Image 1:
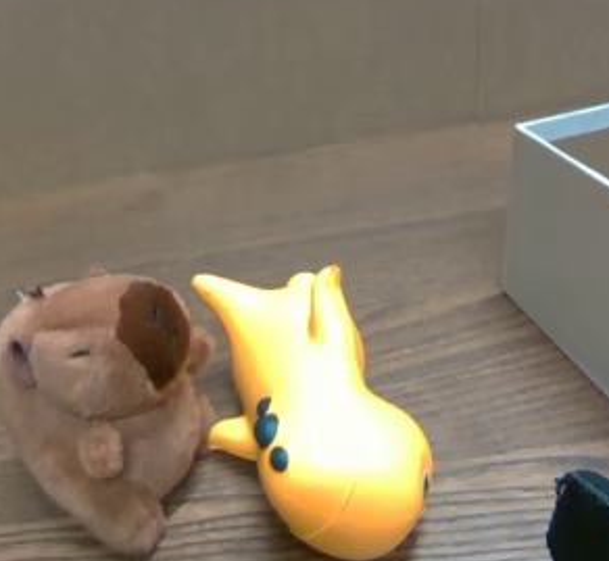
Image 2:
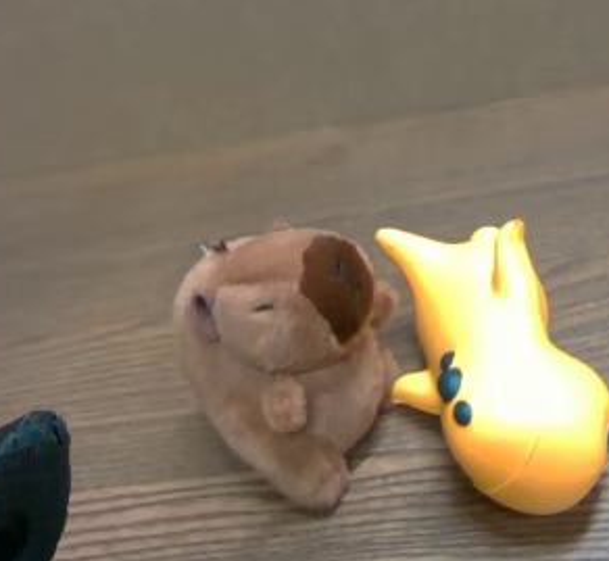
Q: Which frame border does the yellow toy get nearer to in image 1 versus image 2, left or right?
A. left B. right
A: A.
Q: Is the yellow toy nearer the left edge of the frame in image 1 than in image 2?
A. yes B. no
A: A.
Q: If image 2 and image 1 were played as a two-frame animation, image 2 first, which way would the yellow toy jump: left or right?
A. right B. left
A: B.
